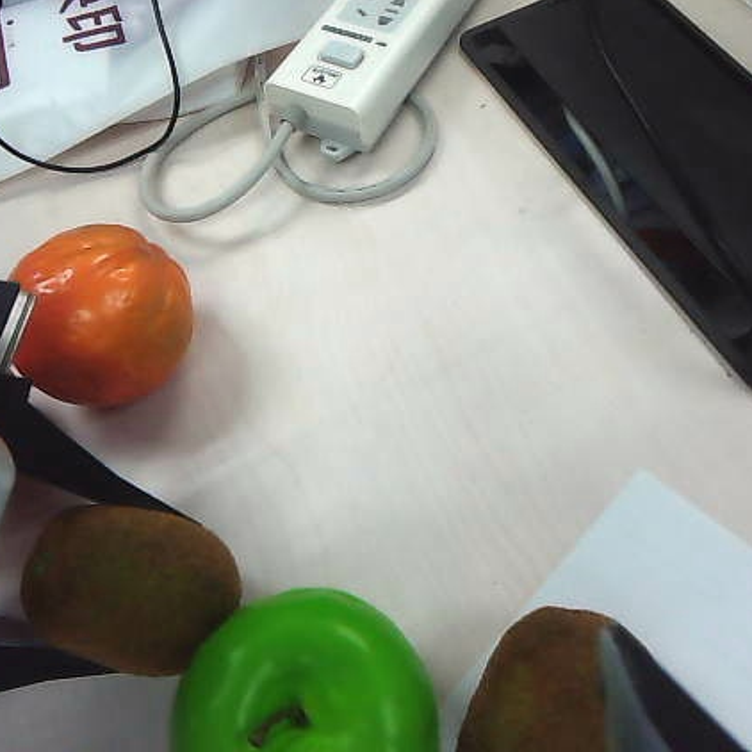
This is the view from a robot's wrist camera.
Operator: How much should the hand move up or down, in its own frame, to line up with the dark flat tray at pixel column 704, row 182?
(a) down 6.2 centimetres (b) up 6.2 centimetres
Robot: (a)
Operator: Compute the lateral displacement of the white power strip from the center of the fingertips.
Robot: right 1.9 centimetres
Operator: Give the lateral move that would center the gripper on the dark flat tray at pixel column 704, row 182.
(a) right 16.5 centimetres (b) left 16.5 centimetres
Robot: (a)
